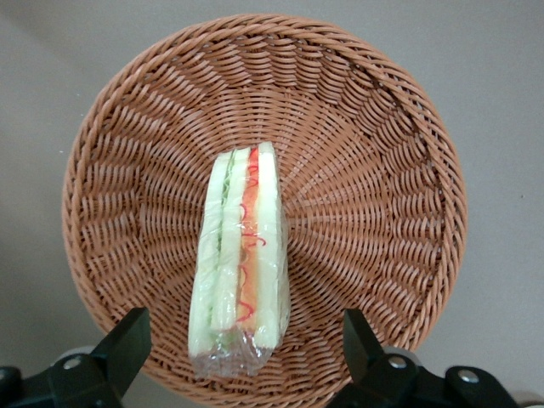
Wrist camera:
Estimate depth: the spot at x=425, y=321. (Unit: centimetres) ~23.5 centimetres
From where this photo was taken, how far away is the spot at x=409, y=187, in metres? ~0.251 metres
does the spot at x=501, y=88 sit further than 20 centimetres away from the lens yes
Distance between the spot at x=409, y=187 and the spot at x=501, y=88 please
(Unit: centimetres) ~11.8 centimetres
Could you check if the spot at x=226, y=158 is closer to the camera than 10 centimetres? no
